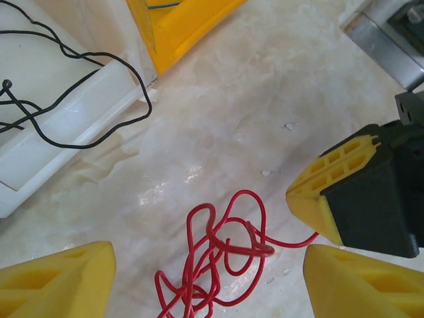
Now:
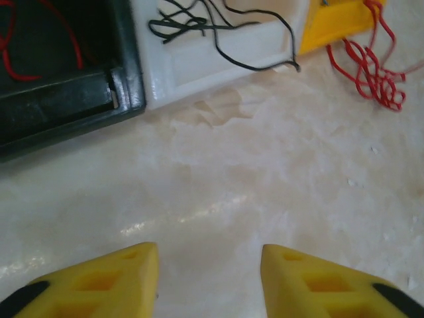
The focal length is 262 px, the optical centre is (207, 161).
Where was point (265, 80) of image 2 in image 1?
[145, 103]
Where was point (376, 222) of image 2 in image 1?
hidden
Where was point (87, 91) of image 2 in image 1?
out of view
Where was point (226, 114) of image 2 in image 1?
[109, 162]
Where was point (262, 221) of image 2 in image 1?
[173, 253]
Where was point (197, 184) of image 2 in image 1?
hidden
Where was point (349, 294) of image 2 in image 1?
on the gripper
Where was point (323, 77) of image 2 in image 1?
[215, 67]
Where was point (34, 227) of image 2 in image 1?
out of view
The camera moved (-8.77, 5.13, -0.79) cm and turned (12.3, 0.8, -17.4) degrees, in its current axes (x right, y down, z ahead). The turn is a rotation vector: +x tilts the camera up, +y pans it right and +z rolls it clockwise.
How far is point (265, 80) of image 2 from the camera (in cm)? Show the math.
In image 1: (145, 103)
Lens distortion: small
With the camera's turn undone = (145, 103) rotated by (-12.3, -0.8, 17.4) degrees = (154, 143)
Parallax in x = 154 − 265 = -111 px
Pixels from centre = 154 − 207 = -53 px
Depth = (focal length × move right − pixels from centre × move ahead) ÷ parallax = (262 × (-8.77) − (-53) × (-0.79)) ÷ (-111) = (-2297.74 − 41.87) ÷ (-111) = -2339.61 ÷ (-111) = 21.1 cm
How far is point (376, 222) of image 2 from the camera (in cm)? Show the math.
In image 1: hidden, so can't triangulate
Depth by eye ≈ 21.8 cm
